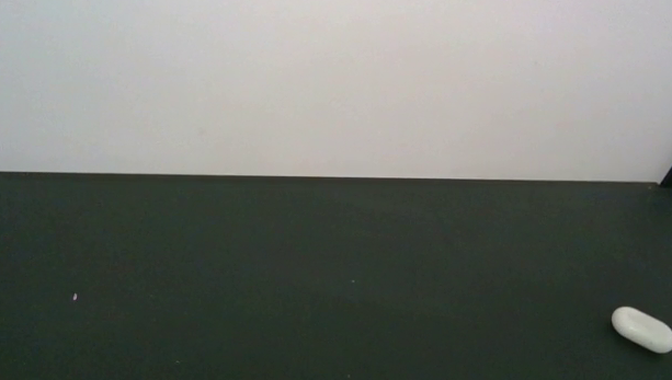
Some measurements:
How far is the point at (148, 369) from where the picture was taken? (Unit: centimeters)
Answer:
41.1
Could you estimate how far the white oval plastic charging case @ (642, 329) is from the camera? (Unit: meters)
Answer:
0.494
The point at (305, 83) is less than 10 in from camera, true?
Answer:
Nope
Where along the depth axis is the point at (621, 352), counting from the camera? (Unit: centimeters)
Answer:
49.2
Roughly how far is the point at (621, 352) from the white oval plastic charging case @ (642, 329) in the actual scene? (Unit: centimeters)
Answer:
3.6
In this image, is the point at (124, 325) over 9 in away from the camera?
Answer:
Yep
